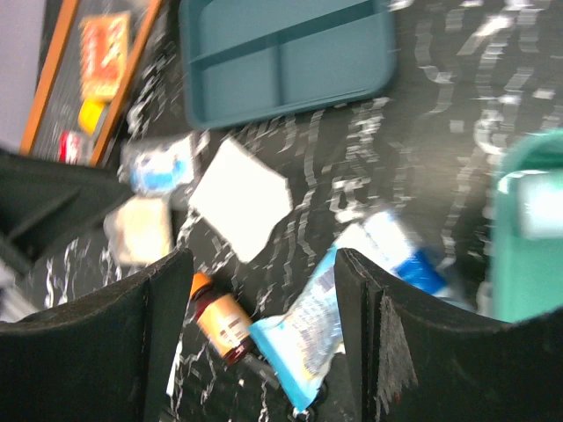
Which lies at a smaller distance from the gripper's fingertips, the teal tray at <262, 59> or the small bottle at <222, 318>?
the small bottle

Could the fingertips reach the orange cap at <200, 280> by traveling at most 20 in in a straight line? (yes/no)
yes

